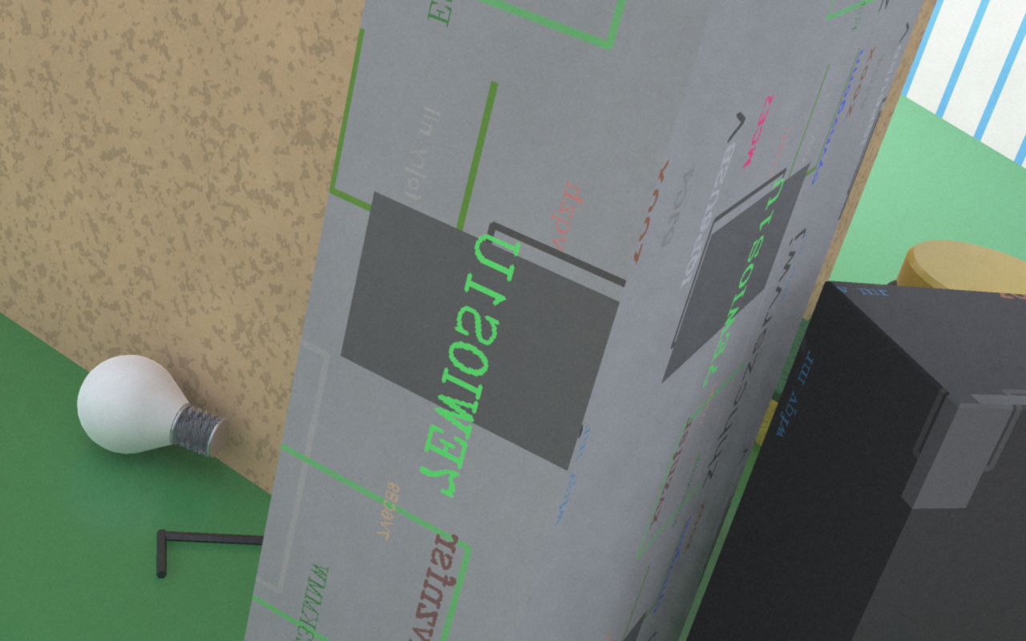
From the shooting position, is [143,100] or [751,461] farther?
[751,461]

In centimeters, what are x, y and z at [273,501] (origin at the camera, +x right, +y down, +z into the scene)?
(-5.0, 3.8, 27.8)

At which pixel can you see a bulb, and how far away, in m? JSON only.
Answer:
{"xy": [144, 409], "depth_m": 0.500}

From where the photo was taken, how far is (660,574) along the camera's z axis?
380 mm

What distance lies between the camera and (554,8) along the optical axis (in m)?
0.21

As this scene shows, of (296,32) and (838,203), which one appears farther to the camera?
(296,32)

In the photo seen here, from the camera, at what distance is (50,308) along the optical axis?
22.35 inches

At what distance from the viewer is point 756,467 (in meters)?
0.40

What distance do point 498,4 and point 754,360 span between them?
0.18 m

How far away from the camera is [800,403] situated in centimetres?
38.1

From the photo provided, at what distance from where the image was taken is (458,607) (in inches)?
10.33

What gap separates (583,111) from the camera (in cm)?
21.6

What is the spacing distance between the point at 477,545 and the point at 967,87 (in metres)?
1.16

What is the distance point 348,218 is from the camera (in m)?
0.25

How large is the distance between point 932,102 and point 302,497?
3.882 ft

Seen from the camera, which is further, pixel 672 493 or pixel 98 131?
pixel 98 131

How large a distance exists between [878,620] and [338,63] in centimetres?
24.6

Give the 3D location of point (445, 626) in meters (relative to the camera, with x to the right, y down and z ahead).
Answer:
(-0.014, 0.062, 0.266)
